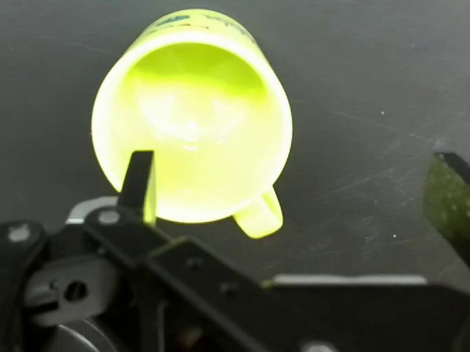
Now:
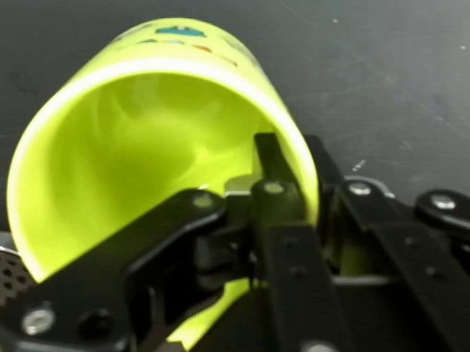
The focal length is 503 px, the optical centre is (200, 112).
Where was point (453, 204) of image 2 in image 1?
on the gripper
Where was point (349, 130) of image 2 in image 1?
[420, 190]
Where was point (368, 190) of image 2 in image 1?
on the gripper
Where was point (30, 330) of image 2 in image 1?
on the gripper
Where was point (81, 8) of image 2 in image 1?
hidden
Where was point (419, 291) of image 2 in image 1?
on the gripper
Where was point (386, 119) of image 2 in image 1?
hidden
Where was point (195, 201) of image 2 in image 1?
on the gripper
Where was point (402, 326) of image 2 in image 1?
on the gripper
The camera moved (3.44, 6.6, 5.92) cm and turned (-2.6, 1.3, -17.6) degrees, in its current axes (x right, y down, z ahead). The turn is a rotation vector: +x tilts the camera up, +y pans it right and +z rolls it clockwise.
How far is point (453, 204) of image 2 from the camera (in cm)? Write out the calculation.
Match in image 1: it moves with the camera, so can't triangulate
Depth ≈ 11.9 cm
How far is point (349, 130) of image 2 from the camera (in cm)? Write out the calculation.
Match in image 1: (420, 190)
Lens distortion: small
With the camera's turn undone = (420, 190) rotated by (2.6, -1.3, 17.6) degrees = (375, 226)
Parallax in y = 226 - 130 = 96 px
Pixels from centre = 226 - 112 = 114 px
Depth = (focal length × move down - pixels from centre × move ahead) / parallax = (503 × 6.6 - 114 × 5.92) / 96 = (3319.8 - 674.88) / 96 = 2644.92 / 96 = 27.6 cm
